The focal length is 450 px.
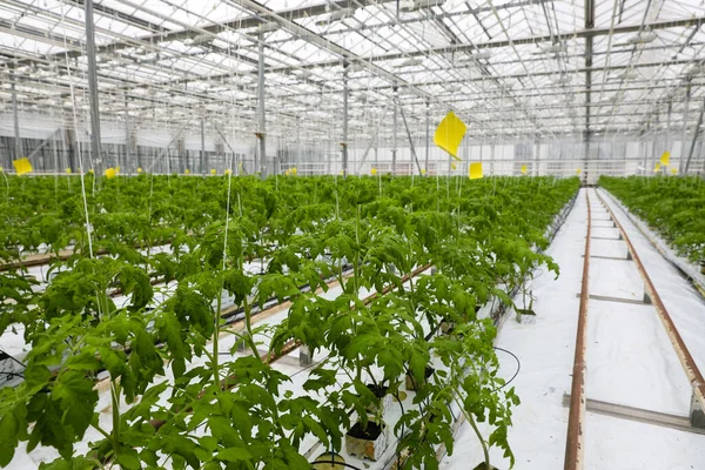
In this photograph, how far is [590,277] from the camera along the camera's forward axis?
6469 millimetres

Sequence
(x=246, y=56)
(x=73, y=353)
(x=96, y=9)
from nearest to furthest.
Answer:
(x=73, y=353)
(x=96, y=9)
(x=246, y=56)

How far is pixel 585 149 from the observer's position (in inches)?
1462

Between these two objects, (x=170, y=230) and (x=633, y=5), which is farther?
(x=633, y=5)

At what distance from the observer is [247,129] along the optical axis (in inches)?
1171

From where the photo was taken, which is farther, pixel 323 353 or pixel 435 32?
pixel 435 32

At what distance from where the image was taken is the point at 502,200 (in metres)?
5.12

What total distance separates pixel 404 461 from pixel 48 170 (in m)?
28.4

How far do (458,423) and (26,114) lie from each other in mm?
30362

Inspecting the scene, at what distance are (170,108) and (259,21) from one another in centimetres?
1591

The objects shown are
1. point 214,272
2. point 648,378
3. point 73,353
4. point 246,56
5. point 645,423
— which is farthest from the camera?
point 246,56

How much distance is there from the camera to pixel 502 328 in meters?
4.45

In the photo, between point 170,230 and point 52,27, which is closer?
point 170,230

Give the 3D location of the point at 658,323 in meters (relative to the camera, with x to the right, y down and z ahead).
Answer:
(3.13, 0.91, 4.59)

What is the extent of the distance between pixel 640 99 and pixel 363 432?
84.6 feet

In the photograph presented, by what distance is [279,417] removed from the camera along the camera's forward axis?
164 centimetres

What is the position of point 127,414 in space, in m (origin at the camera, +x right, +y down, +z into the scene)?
(-0.77, 0.61, 1.53)

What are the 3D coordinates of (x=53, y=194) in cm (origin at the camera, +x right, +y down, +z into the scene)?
(-499, -68, 749)

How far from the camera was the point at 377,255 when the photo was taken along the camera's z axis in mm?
2205

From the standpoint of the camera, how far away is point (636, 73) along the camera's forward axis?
1695 centimetres

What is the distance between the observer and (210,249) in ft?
6.58

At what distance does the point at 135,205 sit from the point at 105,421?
4357 mm

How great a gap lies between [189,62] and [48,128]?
1447 cm
